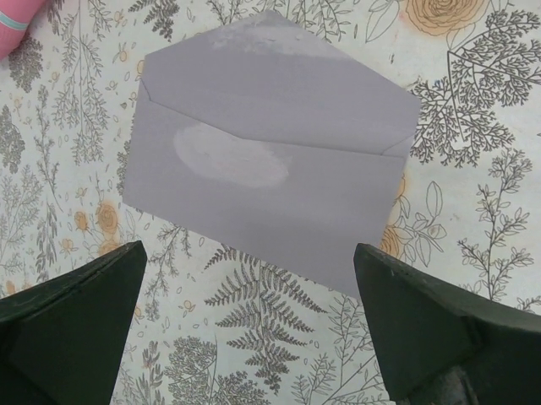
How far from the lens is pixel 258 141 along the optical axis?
0.847 feet

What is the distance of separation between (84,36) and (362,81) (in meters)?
0.258

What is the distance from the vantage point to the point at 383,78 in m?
0.218

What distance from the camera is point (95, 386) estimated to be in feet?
0.336

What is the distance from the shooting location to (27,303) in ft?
0.265

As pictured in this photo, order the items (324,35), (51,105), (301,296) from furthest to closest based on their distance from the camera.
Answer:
(51,105)
(301,296)
(324,35)

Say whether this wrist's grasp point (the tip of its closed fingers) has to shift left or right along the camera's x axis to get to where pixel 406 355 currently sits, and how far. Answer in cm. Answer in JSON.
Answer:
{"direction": "right", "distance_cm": 4.8}

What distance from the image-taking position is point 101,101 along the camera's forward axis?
1.057ft

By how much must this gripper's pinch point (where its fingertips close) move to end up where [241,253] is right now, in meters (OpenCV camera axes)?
(-0.012, 0.018, 0.126)

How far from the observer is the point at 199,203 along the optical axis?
0.937ft

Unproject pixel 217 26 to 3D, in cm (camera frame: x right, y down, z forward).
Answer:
(-3.9, -12.8, 26.2)

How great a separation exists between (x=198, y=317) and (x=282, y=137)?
0.164 m

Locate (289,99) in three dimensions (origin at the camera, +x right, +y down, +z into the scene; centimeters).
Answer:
(1.2, -6.9, 24.5)

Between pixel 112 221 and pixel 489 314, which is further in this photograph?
pixel 112 221

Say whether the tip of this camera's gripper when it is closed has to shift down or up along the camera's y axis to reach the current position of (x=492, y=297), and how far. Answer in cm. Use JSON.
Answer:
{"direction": "down", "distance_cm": 3.2}

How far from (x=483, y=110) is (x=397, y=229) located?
0.079m

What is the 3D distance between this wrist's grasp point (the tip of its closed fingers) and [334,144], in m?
0.115

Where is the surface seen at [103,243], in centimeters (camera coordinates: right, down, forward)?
(-16.1, 4.0, 34.1)

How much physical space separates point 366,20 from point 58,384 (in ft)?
0.754

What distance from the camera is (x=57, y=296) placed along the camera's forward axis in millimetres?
85

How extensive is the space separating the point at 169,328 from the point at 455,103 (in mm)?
276

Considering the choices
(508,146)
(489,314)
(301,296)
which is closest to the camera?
(489,314)

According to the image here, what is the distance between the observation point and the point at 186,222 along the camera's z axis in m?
0.294

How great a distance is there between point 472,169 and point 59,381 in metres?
0.210

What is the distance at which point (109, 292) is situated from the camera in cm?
11.2

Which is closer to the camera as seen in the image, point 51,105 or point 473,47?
point 473,47

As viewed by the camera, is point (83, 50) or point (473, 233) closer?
point (473, 233)
